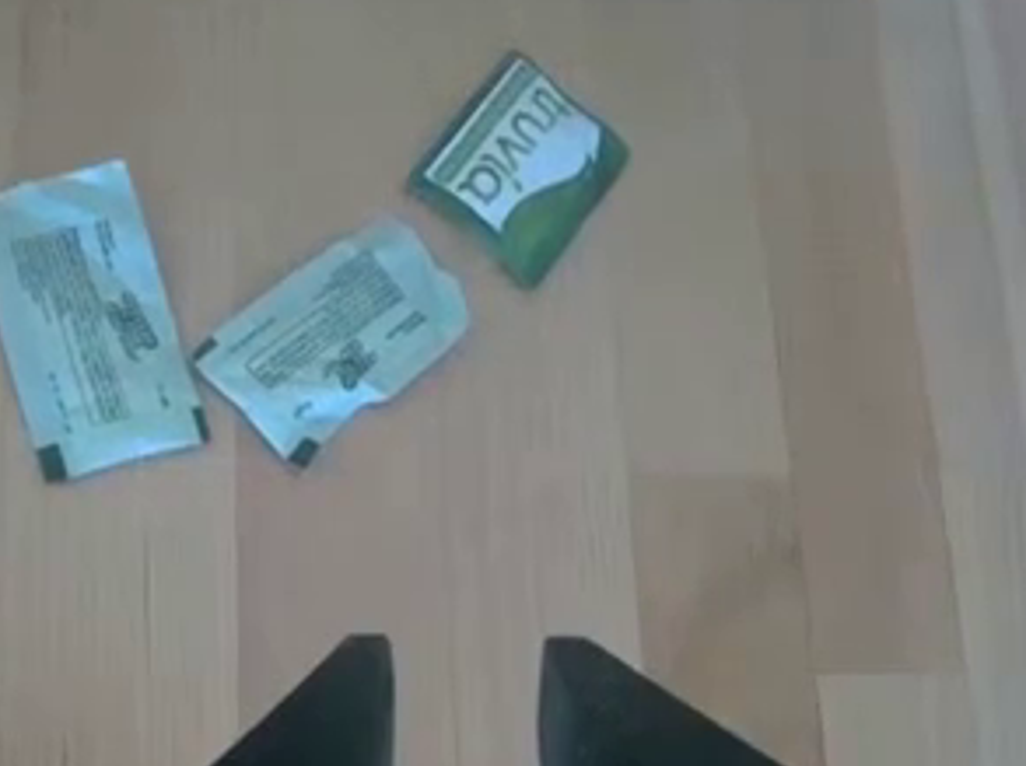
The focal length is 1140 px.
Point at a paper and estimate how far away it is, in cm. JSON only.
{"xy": [61, 243], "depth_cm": 23.3}
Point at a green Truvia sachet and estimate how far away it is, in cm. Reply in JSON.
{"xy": [520, 166], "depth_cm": 27.3}
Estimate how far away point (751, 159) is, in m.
0.300
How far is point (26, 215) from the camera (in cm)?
23.3
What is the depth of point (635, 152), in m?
0.288
